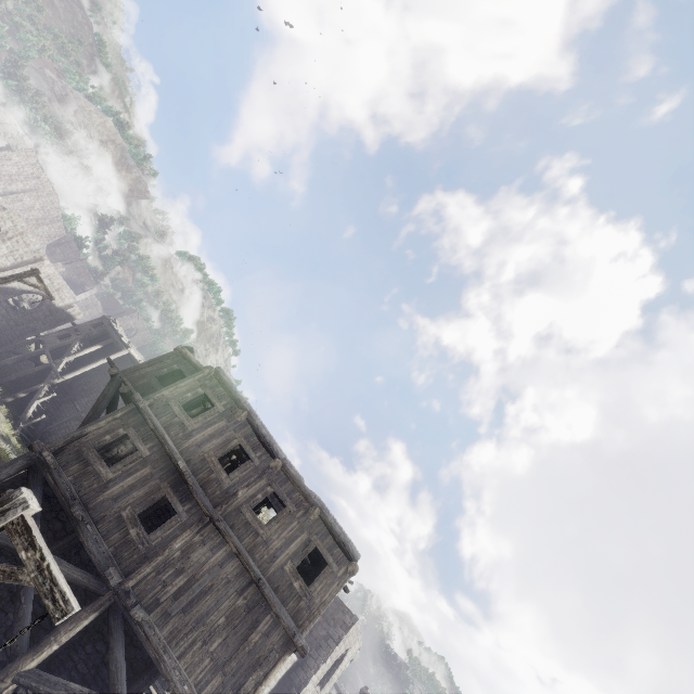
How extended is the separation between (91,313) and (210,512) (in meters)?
61.8

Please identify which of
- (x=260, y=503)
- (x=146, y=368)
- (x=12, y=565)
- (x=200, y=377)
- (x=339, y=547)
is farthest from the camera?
(x=260, y=503)

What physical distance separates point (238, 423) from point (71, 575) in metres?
5.95

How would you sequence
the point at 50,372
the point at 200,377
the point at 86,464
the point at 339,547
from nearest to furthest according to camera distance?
the point at 86,464
the point at 339,547
the point at 200,377
the point at 50,372

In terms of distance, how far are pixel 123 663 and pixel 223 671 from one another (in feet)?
8.59

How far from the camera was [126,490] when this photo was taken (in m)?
10.7

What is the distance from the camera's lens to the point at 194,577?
10.3m

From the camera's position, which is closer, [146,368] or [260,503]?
[146,368]

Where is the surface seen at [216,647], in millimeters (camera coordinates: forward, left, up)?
(9797, 3689, -8496)

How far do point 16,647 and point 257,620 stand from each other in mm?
5796

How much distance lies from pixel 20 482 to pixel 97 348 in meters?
24.0

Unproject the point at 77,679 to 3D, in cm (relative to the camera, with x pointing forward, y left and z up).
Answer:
(1002, 778, -959)

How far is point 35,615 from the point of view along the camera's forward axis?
10297 millimetres

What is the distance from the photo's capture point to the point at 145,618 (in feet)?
30.5

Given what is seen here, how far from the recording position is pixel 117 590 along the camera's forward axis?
952 centimetres

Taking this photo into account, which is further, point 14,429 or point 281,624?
point 14,429

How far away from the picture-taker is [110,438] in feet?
36.6

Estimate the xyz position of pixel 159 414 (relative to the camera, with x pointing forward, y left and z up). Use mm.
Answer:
(12109, 6528, -2365)

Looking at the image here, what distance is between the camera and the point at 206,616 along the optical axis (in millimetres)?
10016

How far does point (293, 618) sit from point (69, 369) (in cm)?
3289

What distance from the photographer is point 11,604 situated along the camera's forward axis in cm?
1023

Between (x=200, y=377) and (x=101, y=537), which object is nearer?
(x=101, y=537)

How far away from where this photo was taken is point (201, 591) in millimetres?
10234
